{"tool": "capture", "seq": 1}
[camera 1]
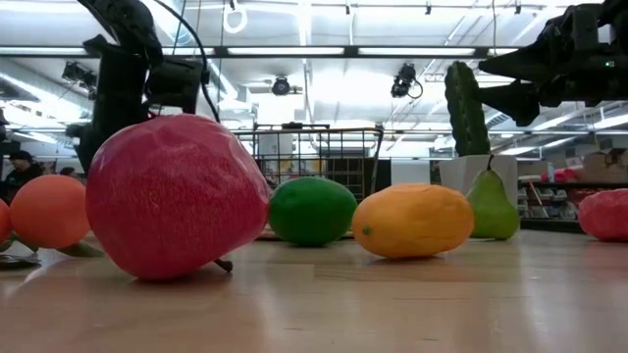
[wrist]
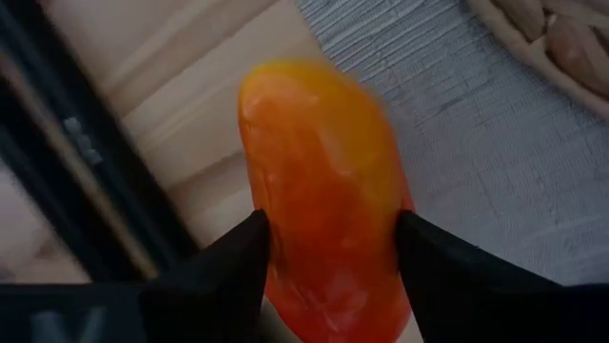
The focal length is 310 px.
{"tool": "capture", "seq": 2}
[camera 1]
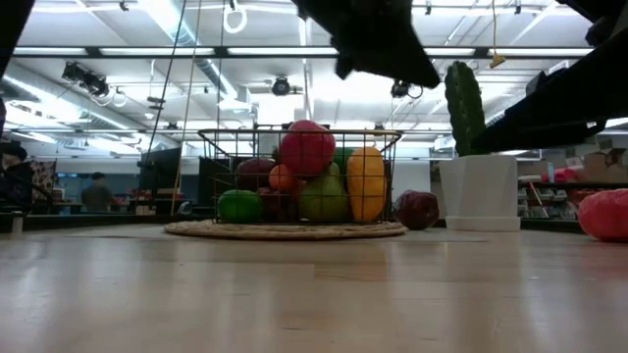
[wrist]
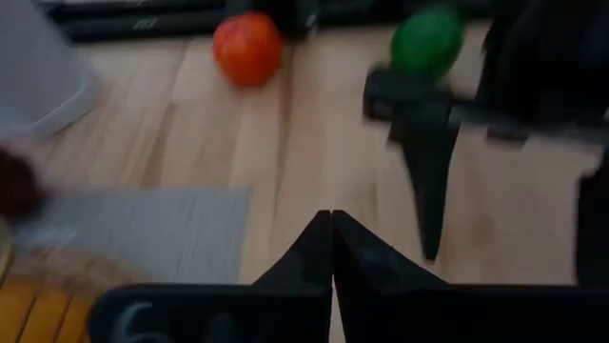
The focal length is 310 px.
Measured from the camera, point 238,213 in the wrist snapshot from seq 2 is 289 millimetres away.
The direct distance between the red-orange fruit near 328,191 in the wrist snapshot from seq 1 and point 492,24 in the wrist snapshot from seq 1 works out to 92 millimetres.
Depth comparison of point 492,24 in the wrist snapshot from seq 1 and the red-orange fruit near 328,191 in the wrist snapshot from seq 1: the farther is point 492,24 in the wrist snapshot from seq 1.
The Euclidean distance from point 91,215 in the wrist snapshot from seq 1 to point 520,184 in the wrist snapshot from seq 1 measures 244 millimetres.
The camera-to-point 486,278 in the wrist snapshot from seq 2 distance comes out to 240 millimetres.
